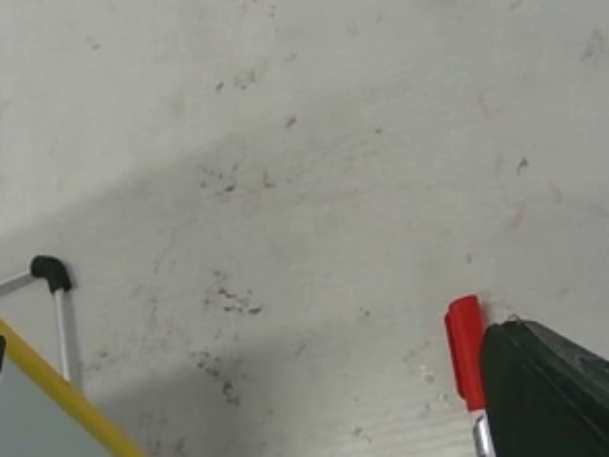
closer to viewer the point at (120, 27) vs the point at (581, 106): The point at (581, 106).
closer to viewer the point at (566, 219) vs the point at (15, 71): The point at (566, 219).
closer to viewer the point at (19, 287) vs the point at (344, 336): The point at (344, 336).
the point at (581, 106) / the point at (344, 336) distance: 129 mm.
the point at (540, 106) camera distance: 358 mm.
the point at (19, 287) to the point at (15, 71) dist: 128 mm.
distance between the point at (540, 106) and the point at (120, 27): 225 mm.
